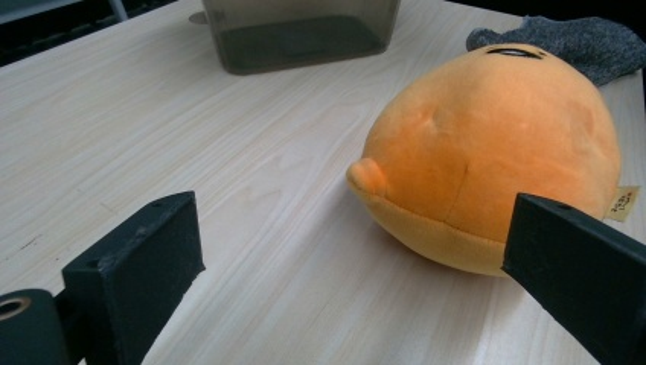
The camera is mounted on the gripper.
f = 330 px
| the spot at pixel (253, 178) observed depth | 250 mm |
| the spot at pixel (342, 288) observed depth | 191 mm |
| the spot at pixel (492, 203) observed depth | 137 mm |
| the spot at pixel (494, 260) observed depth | 145 mm |
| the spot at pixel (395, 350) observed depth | 168 mm |
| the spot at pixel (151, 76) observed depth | 350 mm |
